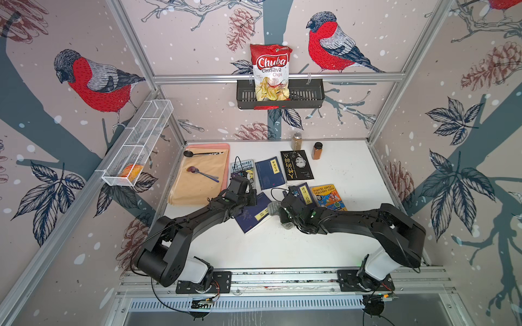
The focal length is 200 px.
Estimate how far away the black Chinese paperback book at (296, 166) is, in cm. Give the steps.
Edges: (284, 168), (309, 163)
True span ≈ 14.5 cm
Span in the image = √((309 − 284)² + (168 − 163)²) = 25 px
Distance = focal length × true span / span in the image = 200 × 14.5 / 25 = 116.0 cm
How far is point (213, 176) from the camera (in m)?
1.062
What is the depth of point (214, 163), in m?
1.114
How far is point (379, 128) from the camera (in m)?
1.189
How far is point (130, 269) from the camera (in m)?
0.803
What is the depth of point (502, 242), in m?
0.585
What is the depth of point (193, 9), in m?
0.764
